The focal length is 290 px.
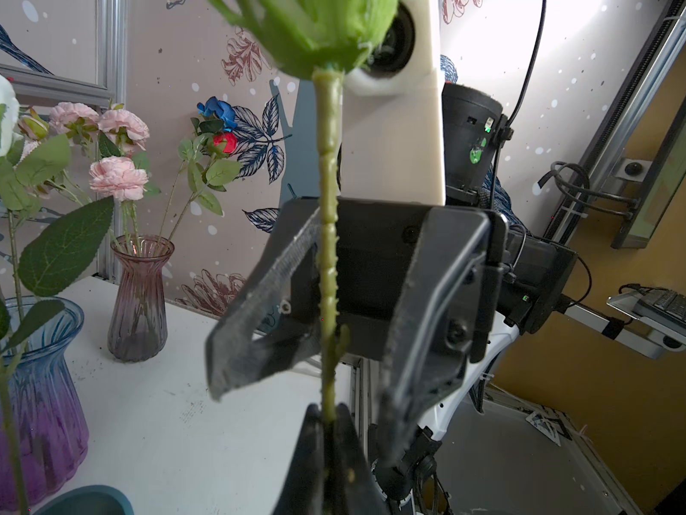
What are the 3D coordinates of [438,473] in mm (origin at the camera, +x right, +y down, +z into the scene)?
(175, 372, 555)

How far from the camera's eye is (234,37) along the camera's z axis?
551mm

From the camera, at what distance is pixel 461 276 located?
0.301 ft

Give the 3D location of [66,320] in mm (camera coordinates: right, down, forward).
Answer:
(-326, 69, 321)

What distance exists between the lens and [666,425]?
785 mm

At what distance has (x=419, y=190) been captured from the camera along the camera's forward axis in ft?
0.438

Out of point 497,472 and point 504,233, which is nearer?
point 504,233

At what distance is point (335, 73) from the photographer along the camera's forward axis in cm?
6.7

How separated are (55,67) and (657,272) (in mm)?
1303

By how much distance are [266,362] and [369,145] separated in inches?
3.60

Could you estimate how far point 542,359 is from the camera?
794 mm

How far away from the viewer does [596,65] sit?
21.41 inches

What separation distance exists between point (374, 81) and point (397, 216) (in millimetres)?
48

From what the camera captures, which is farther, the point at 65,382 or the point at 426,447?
the point at 426,447

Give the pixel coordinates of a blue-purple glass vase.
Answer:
(27, 401)

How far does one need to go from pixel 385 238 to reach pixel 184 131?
26.61 inches

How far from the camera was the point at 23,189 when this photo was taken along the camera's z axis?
0.303 metres

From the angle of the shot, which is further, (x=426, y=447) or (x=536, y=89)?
(x=536, y=89)
